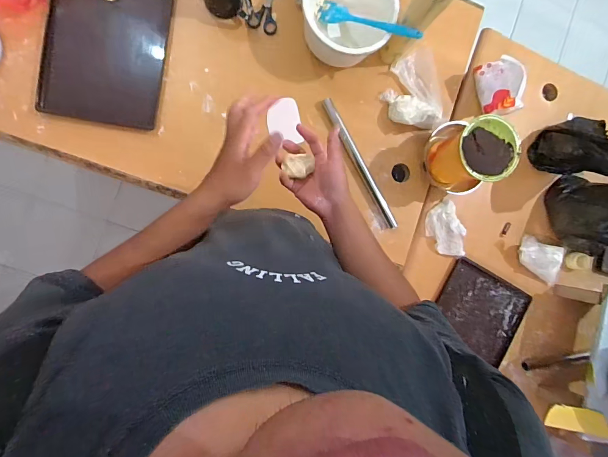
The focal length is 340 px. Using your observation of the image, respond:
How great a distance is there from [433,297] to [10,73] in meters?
1.114

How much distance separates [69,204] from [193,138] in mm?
936

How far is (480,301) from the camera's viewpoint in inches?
36.93

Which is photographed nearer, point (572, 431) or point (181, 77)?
point (181, 77)

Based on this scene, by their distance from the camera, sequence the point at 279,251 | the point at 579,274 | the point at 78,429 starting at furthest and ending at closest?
the point at 579,274
the point at 279,251
the point at 78,429

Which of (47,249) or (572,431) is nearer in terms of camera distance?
(572,431)

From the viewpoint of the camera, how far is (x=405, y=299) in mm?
533

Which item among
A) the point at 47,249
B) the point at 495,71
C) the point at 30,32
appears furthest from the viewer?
the point at 47,249

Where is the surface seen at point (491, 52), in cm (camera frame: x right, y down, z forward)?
(49.6, -46.5, 90.3)

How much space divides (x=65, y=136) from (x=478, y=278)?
1.077 meters

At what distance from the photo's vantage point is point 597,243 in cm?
96.5

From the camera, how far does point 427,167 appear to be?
0.862m

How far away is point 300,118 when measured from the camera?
32.87 inches

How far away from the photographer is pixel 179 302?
283 mm

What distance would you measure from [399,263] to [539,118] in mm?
602

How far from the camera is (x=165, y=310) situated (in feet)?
0.909

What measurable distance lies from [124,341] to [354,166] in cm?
68.8

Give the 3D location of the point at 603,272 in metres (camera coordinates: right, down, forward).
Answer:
(0.910, 0.135, 1.035)

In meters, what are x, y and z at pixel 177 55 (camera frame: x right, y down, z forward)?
(-0.289, -0.396, 0.780)

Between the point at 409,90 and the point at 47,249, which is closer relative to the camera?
the point at 409,90

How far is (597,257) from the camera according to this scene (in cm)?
99.4

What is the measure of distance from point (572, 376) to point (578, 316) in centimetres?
18.0

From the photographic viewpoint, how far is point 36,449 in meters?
0.207
